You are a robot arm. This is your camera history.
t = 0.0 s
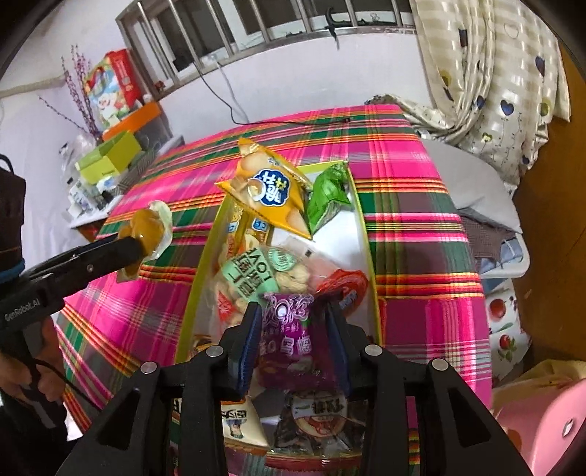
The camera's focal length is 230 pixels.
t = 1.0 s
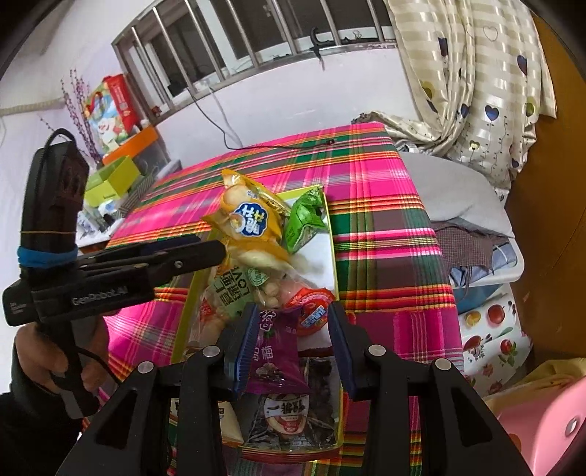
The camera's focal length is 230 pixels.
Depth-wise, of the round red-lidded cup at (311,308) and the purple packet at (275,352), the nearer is the purple packet.
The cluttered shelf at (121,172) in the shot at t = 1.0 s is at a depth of 60.4 centimeters.
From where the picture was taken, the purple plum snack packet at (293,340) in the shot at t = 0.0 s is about 11.0 centimeters away.
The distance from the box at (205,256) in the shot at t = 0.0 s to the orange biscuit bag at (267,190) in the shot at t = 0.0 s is 9.1 centimeters.
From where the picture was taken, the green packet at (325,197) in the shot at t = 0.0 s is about 21.0 centimeters away.
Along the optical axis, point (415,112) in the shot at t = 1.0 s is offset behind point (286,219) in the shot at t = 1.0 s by 30.4 centimeters.
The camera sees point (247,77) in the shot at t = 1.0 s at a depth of 60.3 centimeters.
